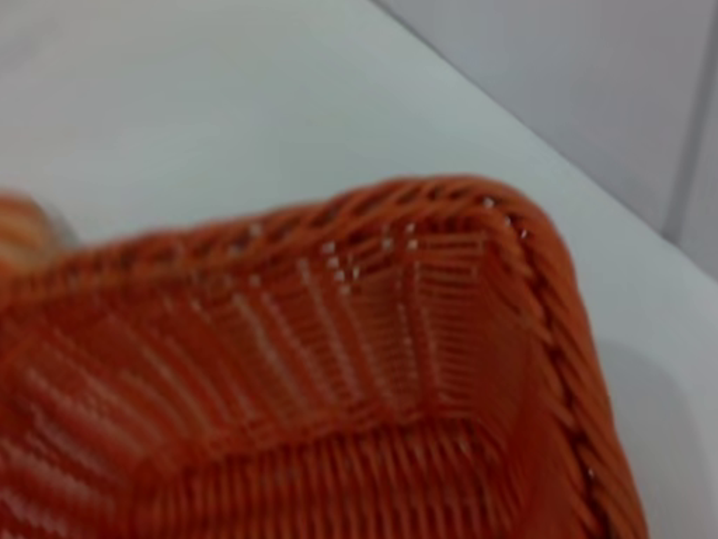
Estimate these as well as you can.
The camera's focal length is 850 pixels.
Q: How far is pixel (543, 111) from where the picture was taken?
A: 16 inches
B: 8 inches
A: A
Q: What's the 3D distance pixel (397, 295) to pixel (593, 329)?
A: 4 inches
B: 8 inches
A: A
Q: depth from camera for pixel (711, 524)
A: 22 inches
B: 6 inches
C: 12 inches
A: C
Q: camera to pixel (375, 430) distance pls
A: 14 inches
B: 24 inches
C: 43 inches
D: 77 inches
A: A
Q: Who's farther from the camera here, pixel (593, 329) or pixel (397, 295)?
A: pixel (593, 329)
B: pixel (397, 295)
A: A
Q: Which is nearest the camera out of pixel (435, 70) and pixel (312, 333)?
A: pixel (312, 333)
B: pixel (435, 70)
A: A
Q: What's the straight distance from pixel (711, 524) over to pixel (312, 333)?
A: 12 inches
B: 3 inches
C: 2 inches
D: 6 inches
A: D
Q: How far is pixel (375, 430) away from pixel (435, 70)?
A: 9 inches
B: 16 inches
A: A
